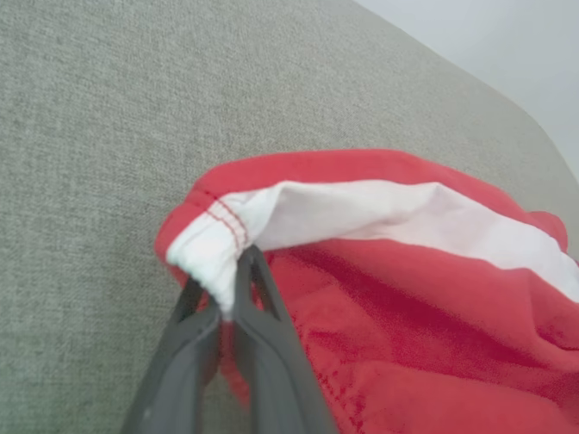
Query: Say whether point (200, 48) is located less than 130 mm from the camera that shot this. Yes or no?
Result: No.
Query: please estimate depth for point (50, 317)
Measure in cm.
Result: 10.6 cm.
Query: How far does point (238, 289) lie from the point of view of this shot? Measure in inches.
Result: 3.4 in.
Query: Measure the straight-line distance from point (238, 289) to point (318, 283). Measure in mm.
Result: 60 mm.
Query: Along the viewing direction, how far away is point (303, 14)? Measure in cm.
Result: 31.6 cm.
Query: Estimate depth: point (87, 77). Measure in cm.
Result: 15.1 cm.
